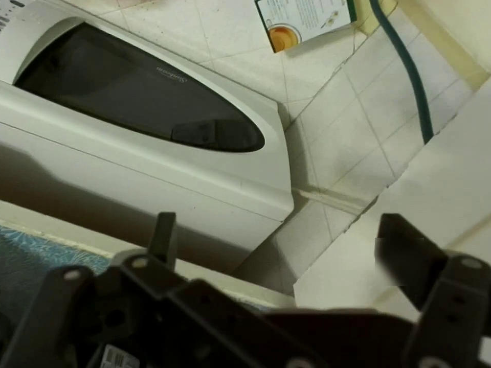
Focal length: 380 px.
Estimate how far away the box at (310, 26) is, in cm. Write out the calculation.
True span ≈ 10.4 cm
Edge pixels: (264, 26), (344, 26)
Span in the image = 344 - 264 = 80 px
Distance from the camera = focal length * true span / span in the image = 380 * 10.4 / 80 = 49.4 cm
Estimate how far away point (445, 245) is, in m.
0.266
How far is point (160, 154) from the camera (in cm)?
39.9
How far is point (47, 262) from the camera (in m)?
0.370
